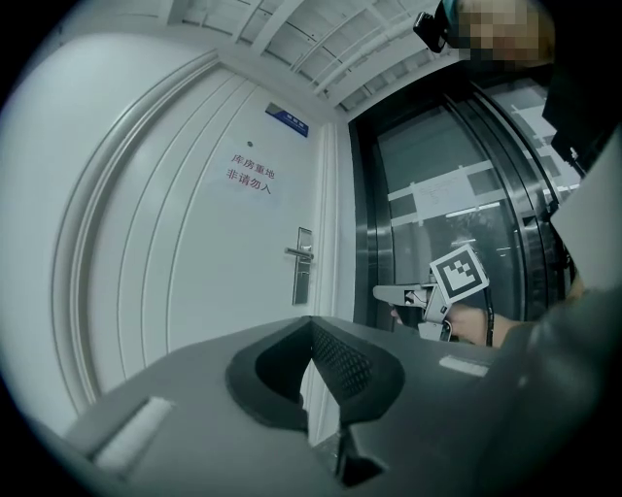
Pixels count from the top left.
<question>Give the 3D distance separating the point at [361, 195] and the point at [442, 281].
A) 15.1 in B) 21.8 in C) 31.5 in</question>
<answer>C</answer>
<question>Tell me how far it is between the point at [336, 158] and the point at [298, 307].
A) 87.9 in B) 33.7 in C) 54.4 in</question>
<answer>B</answer>
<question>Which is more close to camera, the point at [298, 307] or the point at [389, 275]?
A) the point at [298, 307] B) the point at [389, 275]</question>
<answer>A</answer>
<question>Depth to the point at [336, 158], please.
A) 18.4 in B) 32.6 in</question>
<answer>B</answer>
